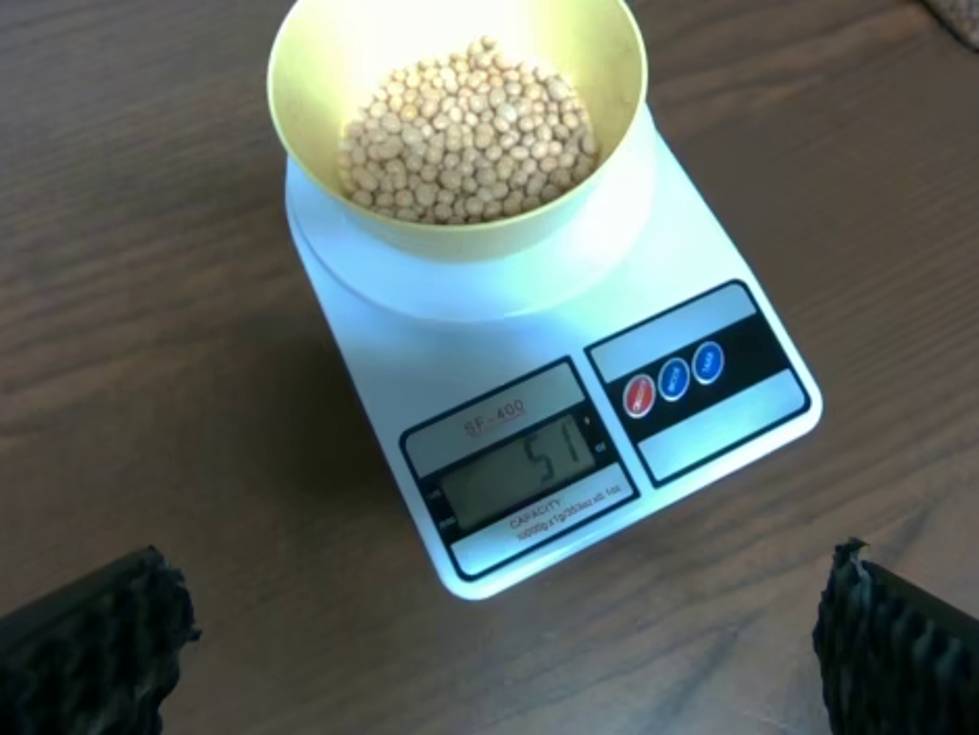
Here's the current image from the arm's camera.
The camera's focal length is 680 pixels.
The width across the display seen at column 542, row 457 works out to 2 centimeters.
